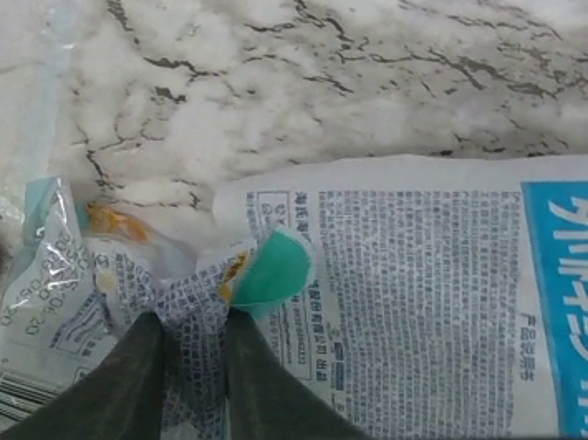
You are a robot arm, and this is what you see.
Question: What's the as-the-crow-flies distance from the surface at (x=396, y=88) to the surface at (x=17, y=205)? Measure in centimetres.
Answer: around 8.9 centimetres

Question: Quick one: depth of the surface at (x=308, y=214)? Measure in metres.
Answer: around 0.138 metres

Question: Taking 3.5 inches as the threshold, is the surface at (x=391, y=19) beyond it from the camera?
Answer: yes

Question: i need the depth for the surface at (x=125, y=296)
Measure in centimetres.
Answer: around 13.5 centimetres

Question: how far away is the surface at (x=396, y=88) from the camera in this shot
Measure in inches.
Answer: around 5.6 inches

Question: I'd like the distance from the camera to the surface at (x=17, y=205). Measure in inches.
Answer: around 5.7 inches

